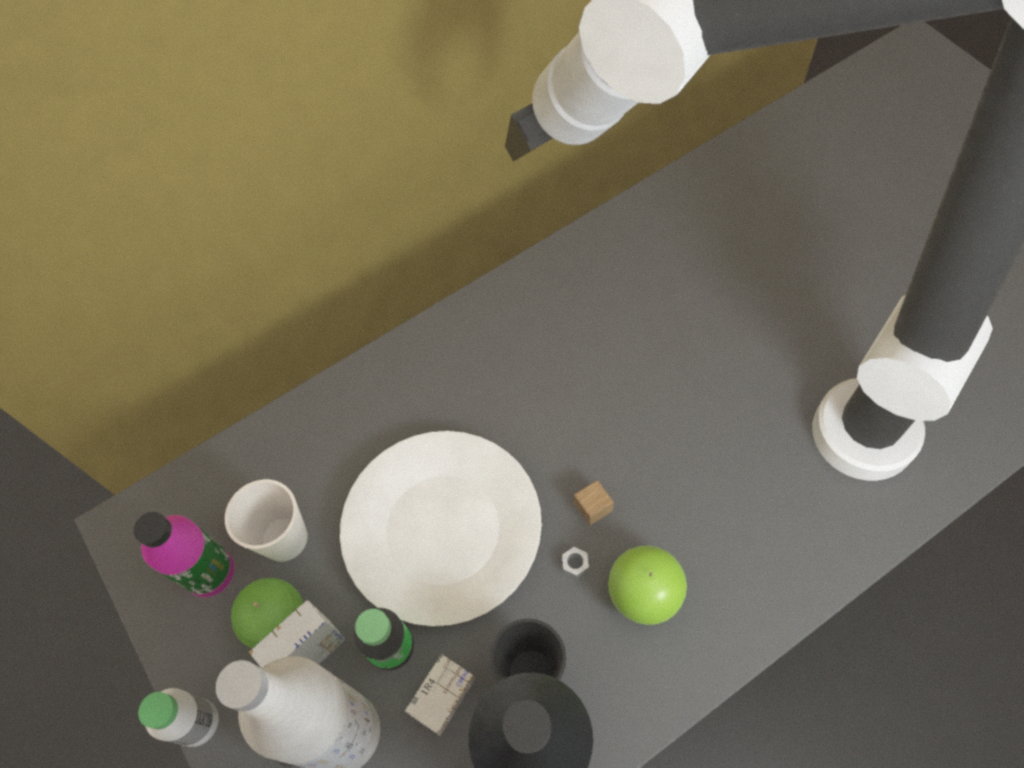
Which is nearer to us in this shot, the box at (440, 694) or the bottle at (530, 725)? Answer in a sentence. The closer one is the bottle.
Which is nearer to us in this shot, point (434, 578) or point (587, 22)? Answer in a sentence. The closer one is point (587, 22).
Which is nearer to us in this shot, point (670, 93) or the cube at (593, 502)? Answer in a sentence. The closer one is point (670, 93).
Which is nearer to us in this shot, point (510, 735) or the cup at (266, 520)? Answer in a sentence. The closer one is point (510, 735).
Which is nearer to us in this shot, point (700, 87) or point (446, 542)? Answer in a sentence. The closer one is point (446, 542).
